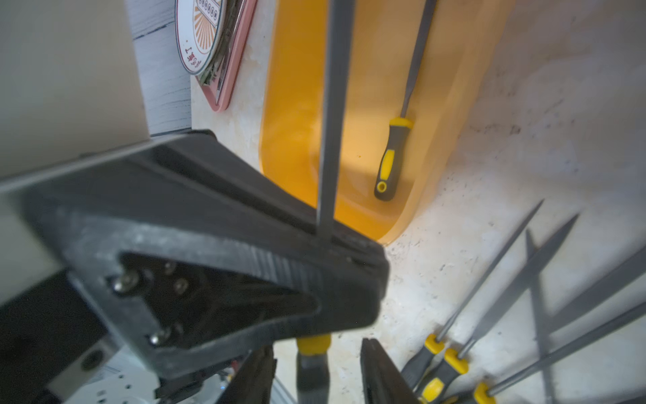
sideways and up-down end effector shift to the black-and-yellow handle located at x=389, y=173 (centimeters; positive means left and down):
(-5.8, -2.9)
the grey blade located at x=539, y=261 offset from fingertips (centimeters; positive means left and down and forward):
(-13.3, -0.1, 4.8)
